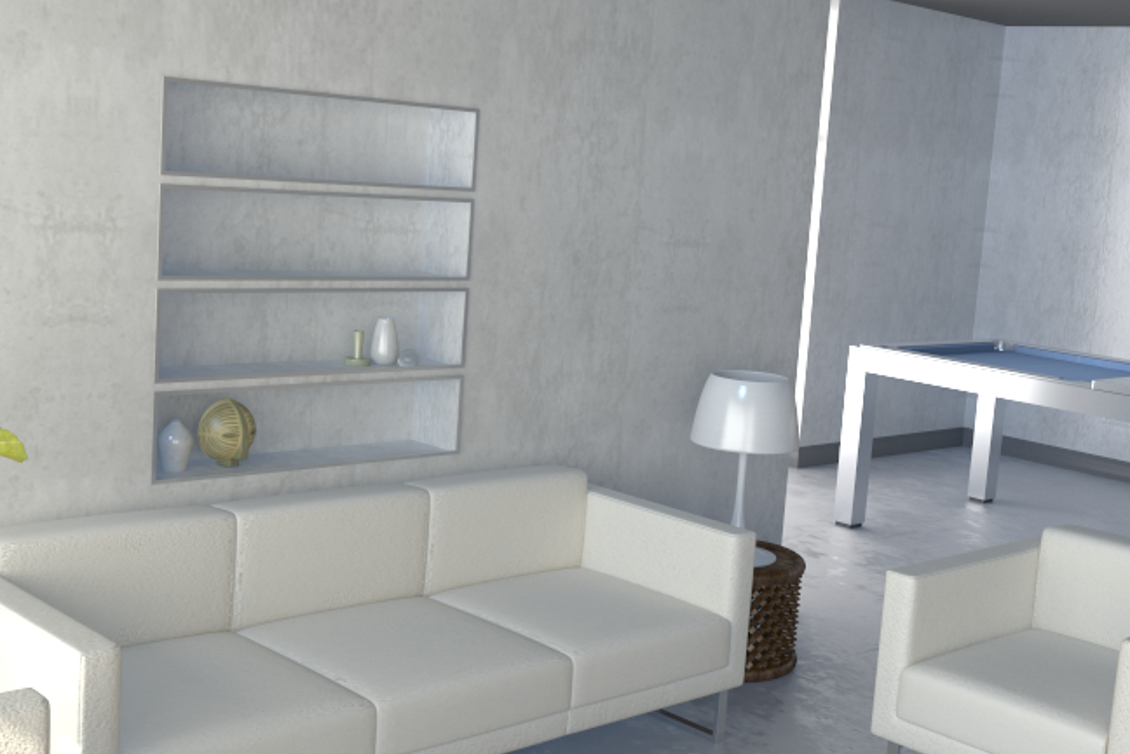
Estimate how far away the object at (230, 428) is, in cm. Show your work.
Opposite edges: (227, 397), (227, 466)
Actual size ≈ 17.9 cm
Size in pixels = 466 - 397 = 69 px
Focal length ≈ 1550 px
Distance from the camera = focal length × actual size / size in pixels = 1550 × 17.9 / 69 = 402.1 cm
